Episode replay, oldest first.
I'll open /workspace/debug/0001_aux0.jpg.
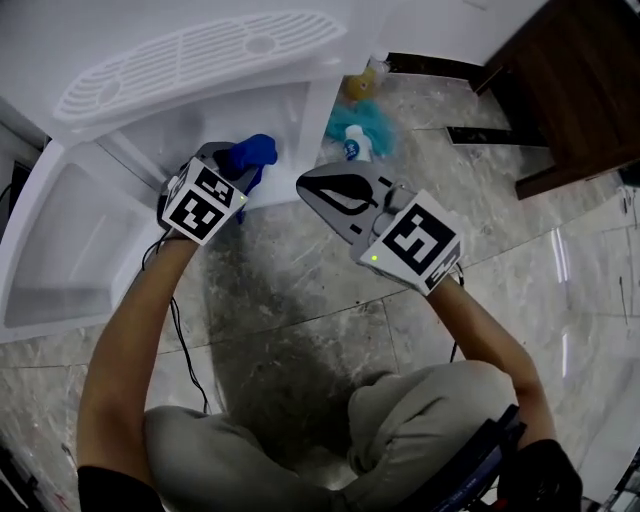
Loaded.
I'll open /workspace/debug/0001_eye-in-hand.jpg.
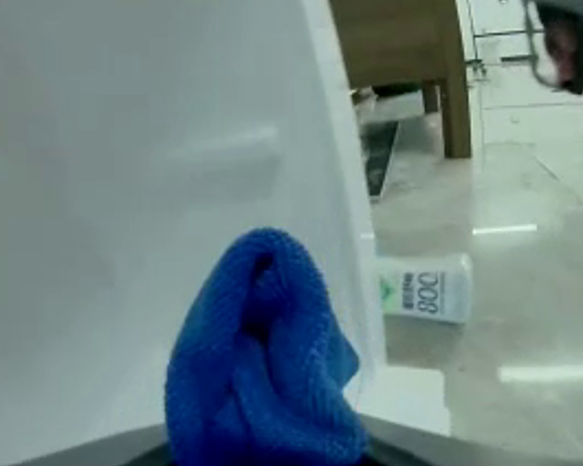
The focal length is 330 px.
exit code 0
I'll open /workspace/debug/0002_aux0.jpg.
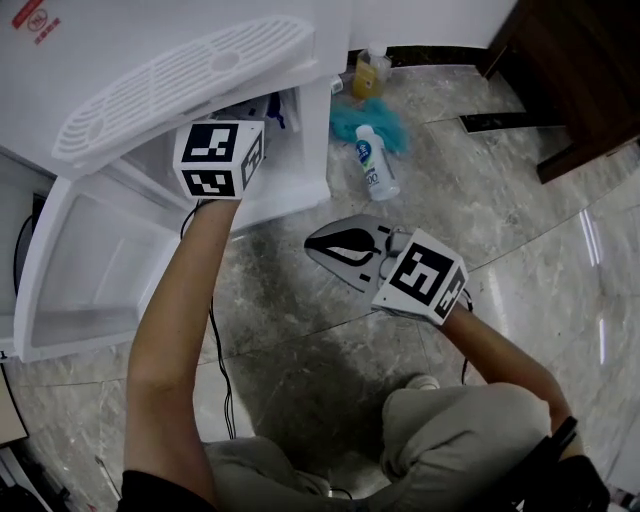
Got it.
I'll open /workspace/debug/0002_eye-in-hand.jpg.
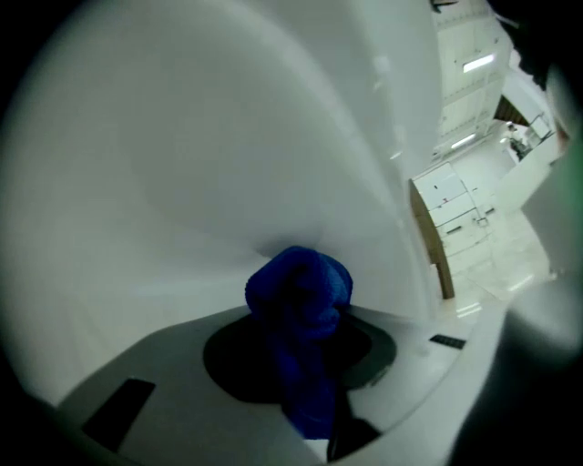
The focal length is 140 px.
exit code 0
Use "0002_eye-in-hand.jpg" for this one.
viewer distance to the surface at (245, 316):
68 mm.
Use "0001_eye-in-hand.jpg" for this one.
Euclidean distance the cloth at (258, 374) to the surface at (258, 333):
11 mm.
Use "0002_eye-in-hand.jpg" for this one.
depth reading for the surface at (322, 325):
65 mm.
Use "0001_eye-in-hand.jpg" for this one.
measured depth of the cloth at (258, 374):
77 mm.
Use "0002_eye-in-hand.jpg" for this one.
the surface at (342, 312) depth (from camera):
69 mm.
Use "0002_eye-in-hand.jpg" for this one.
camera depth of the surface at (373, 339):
44 mm.
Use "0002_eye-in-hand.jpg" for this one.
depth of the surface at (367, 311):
67 mm.
